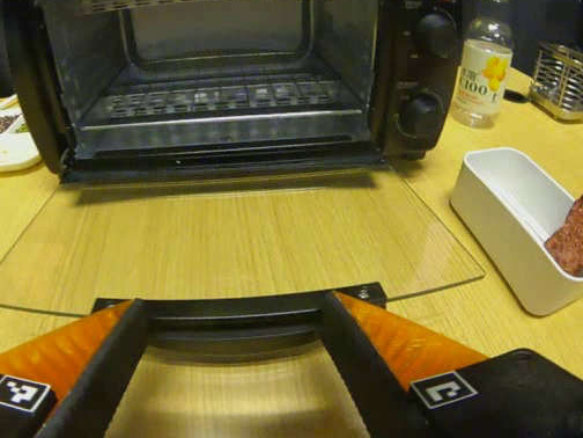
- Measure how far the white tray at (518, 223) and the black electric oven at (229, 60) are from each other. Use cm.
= 36.6
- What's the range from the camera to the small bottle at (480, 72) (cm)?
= 31.9
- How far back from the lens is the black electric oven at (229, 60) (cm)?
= 39.8
